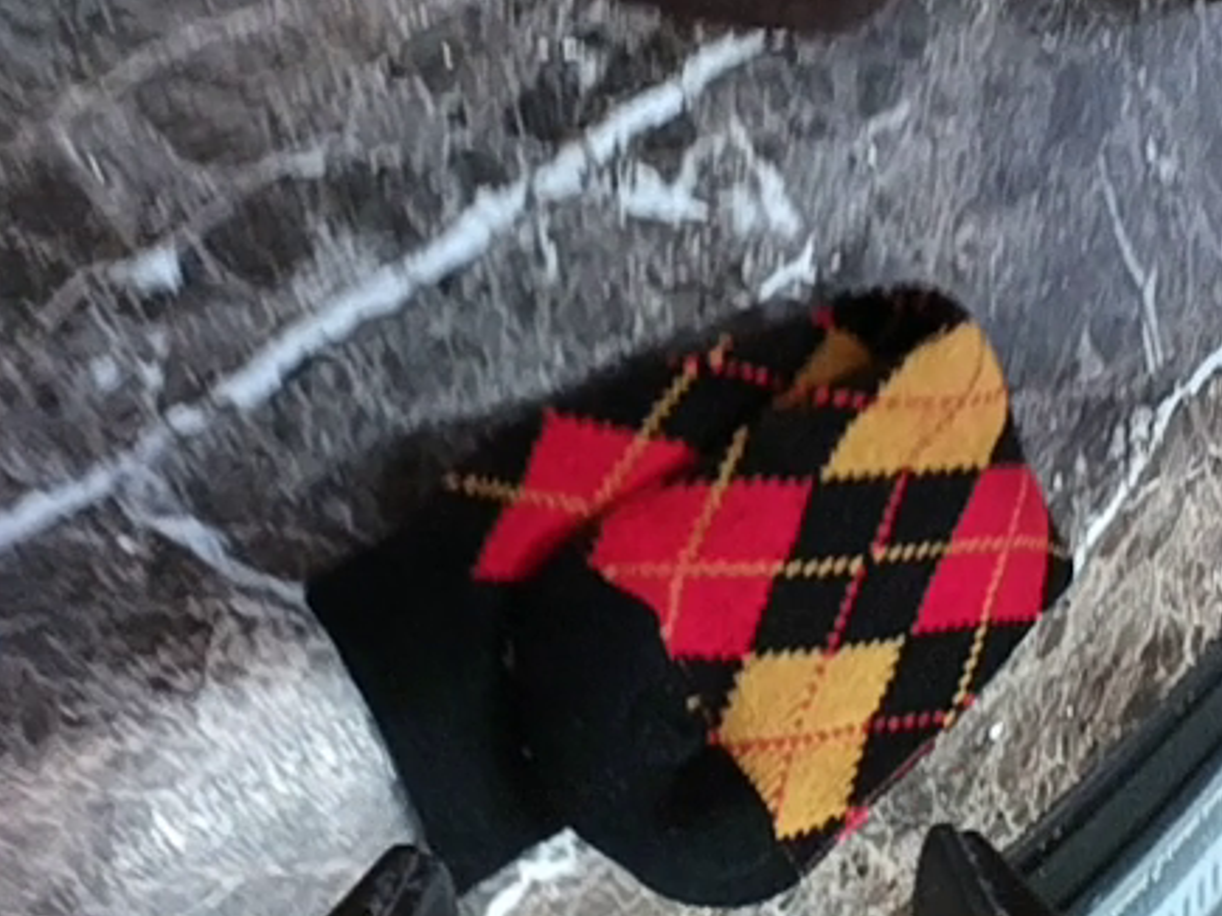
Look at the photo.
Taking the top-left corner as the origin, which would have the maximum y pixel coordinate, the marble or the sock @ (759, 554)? The sock.
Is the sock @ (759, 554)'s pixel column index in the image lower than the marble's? No.
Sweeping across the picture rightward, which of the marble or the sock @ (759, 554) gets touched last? The sock.
